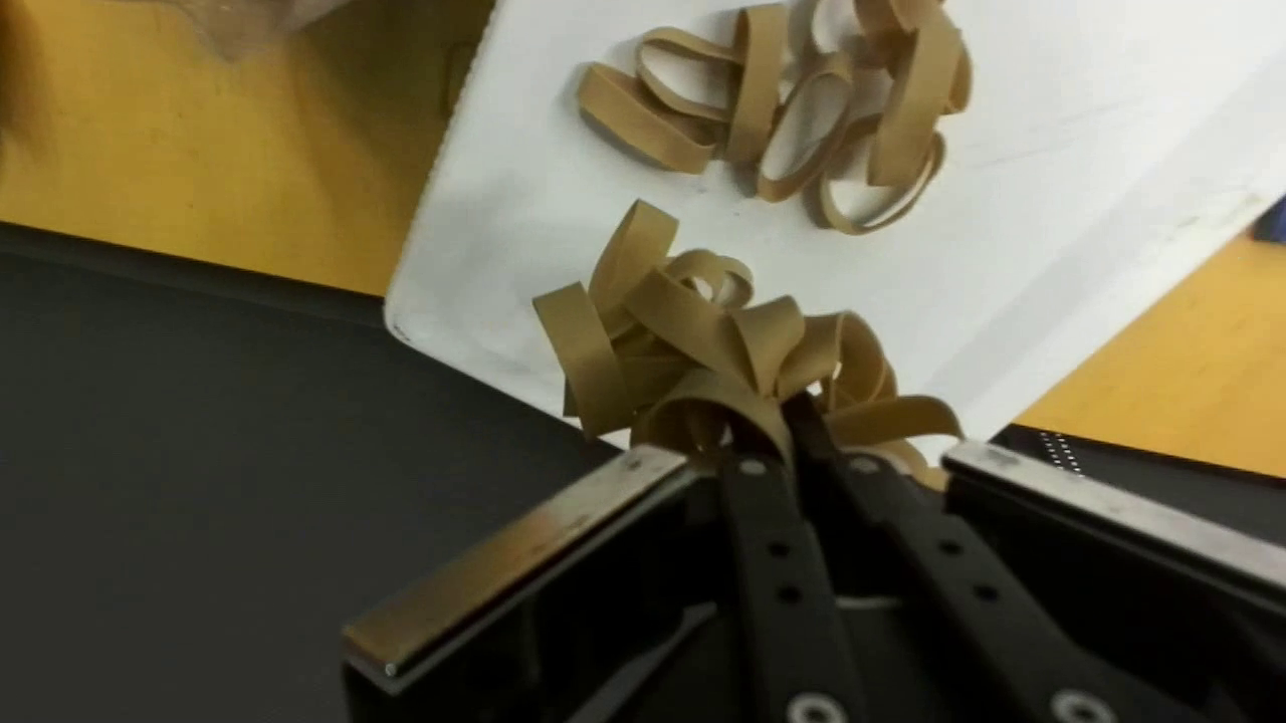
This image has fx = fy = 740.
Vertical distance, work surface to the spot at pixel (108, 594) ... 19.9 cm.
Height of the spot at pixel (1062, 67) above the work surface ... 15.0 cm.
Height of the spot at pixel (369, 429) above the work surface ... 6.2 cm.
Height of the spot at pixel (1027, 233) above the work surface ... 15.1 cm.
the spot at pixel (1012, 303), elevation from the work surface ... 15.1 cm.
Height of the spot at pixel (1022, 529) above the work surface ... 34.6 cm.
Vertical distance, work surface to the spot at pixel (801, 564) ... 36.8 cm.
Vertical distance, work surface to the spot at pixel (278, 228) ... 0.0 cm.
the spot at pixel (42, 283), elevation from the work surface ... 2.1 cm.
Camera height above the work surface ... 42.9 cm.
